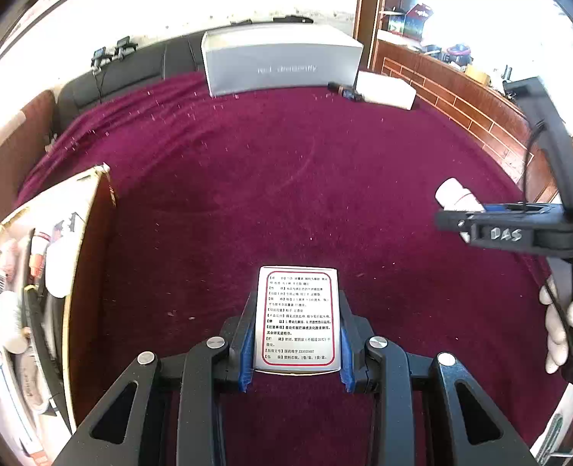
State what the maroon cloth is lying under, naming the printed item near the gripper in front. The maroon cloth is under the small white container with printed text.
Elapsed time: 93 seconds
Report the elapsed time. 93 seconds
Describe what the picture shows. A black gripper is at a small white container with printed text on a table covered in dark maroon cloth, with a bin of assorted items on the left and another gripper on the right.
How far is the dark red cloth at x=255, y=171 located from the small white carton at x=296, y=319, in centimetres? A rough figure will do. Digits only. 17
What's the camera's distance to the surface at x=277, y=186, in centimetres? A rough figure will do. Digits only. 21
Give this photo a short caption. Gripper over a maroon cloth
